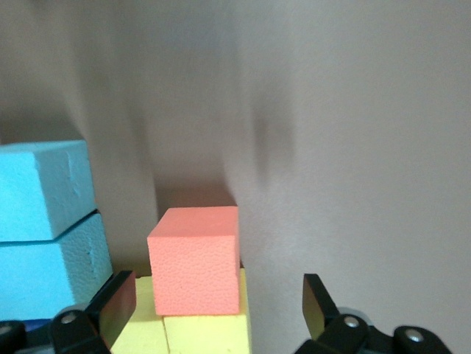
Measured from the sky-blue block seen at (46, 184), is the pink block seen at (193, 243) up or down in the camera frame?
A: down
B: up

A

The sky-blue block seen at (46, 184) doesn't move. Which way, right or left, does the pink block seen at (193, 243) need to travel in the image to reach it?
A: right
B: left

B

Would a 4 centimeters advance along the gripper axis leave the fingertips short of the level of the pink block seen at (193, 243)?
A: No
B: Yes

A

